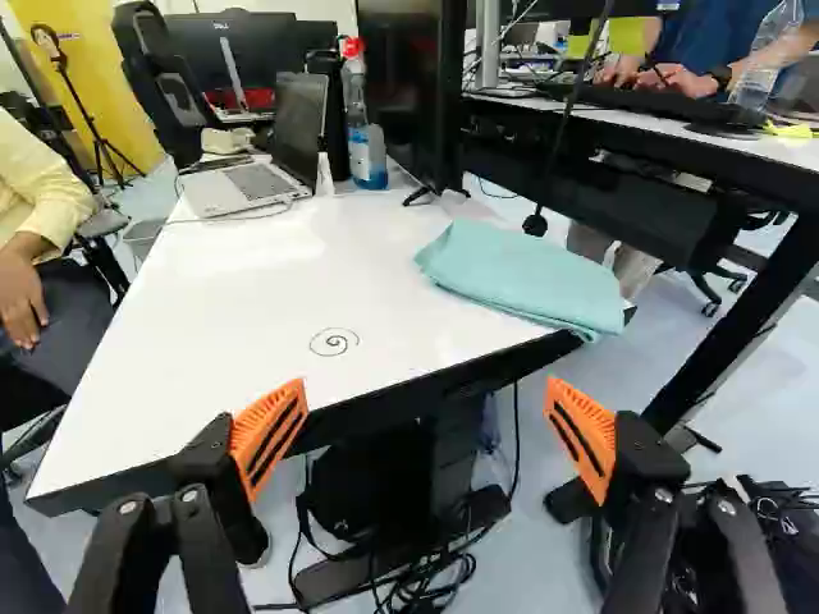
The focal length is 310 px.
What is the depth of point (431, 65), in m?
0.47
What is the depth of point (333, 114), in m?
0.67
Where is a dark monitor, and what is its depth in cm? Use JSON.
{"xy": [412, 109], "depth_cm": 57.3}
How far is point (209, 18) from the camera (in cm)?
184.9
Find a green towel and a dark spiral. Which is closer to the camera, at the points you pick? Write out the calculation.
Green towel: pixel (517, 274), depth ~ 40.8 cm
Dark spiral: pixel (333, 342), depth ~ 33.2 cm
Compare the depths: 33.2 < 40.8
Closer to the camera: dark spiral
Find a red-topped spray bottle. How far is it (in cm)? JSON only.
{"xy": [369, 152], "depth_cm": 66.1}
